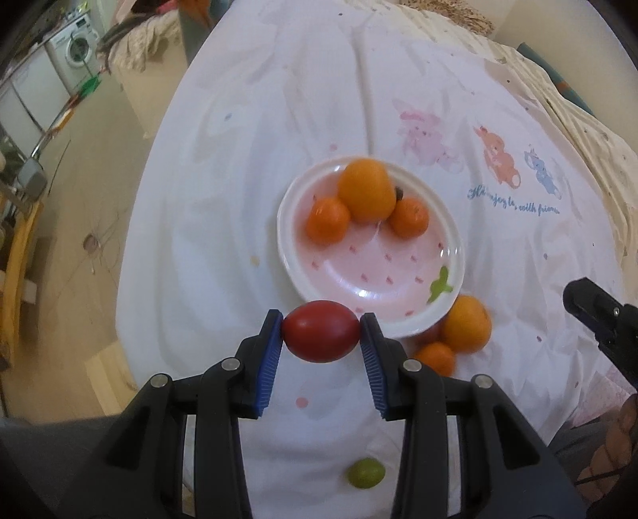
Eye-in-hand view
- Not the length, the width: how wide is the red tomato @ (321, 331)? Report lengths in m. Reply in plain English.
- The estimated width of the red tomato @ (321, 331) is 0.04m.
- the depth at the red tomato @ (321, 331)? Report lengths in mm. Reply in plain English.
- Along the camera's viewing axis, the red tomato @ (321, 331) is 107mm out.
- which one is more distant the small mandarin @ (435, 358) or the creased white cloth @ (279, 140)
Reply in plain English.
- Comparing the creased white cloth @ (279, 140) and the small mandarin @ (435, 358), the more distant object is the creased white cloth.
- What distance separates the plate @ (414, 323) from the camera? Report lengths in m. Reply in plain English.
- The distance from the camera to the plate @ (414, 323) is 0.20m.
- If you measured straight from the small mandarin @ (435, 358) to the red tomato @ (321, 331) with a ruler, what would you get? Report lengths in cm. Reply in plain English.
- As the crow flies, the small mandarin @ (435, 358) to the red tomato @ (321, 331) is 14cm.
